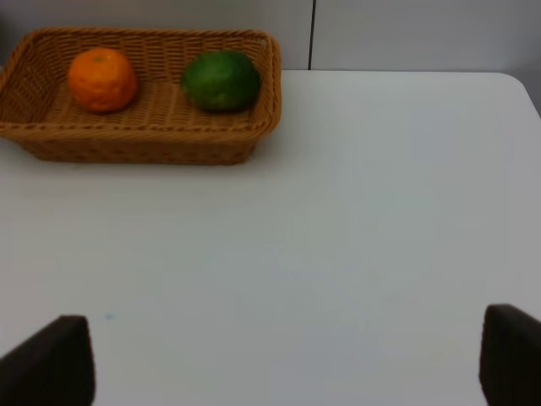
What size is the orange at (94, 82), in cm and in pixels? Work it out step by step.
True size ≈ 7.1 cm
Opposite edges: (70, 91), (132, 70)
Size in the image = √((132 − 70)² + (91 − 70)²) = 65 px
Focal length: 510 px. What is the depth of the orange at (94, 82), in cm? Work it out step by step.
Distance = focal length × true size ÷ size in the image = 510 × 7.1 ÷ 65 = 55.7 cm
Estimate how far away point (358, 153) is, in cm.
56.1
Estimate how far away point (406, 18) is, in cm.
61.0
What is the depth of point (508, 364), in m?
0.103
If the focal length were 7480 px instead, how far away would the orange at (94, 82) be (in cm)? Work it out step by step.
Distance = focal length × true size ÷ size in the image = 7480 × 7.1 ÷ 65 = 817.0 cm
